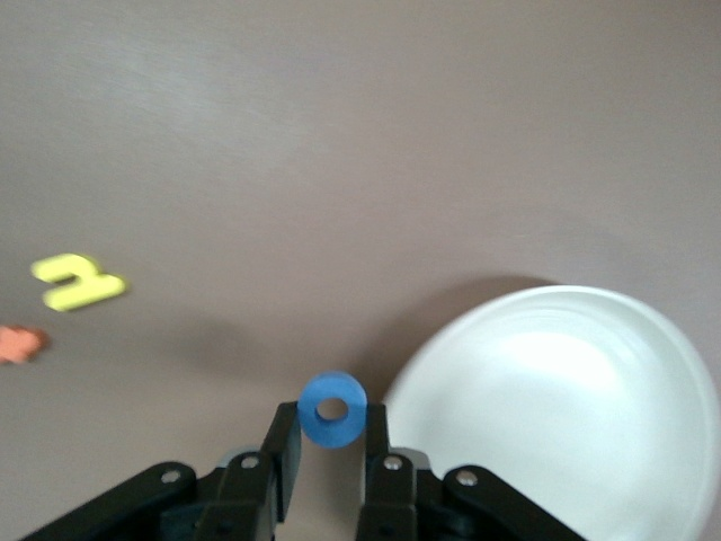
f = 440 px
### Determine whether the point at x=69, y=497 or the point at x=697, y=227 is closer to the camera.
It's the point at x=69, y=497.

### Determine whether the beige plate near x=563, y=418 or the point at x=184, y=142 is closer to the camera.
It's the point at x=184, y=142.

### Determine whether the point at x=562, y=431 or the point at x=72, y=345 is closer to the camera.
It's the point at x=72, y=345.

